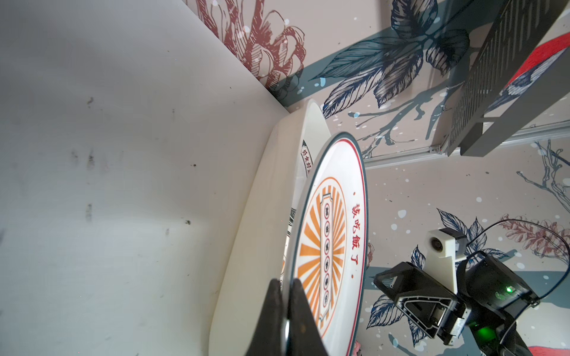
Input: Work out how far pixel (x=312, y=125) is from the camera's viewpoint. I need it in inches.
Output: 17.6
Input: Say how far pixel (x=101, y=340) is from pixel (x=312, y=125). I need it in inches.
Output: 16.5
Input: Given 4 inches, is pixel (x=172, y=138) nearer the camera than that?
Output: nope
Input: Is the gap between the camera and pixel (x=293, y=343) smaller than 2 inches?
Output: nope
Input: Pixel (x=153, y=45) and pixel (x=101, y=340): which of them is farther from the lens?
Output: pixel (x=153, y=45)
